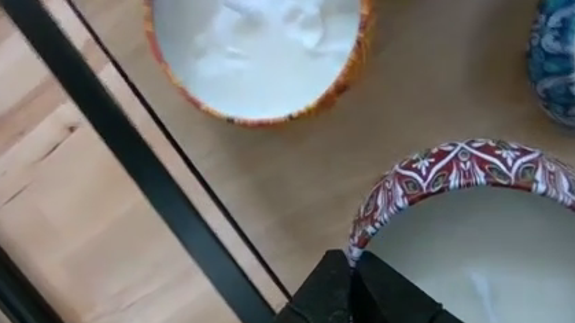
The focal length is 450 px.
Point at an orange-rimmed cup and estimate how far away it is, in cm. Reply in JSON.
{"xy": [258, 14], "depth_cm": 11.3}
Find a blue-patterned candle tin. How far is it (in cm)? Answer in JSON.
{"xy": [552, 69], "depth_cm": 11.0}
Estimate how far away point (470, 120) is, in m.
0.145
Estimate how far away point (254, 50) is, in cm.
11.5
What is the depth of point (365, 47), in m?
0.118
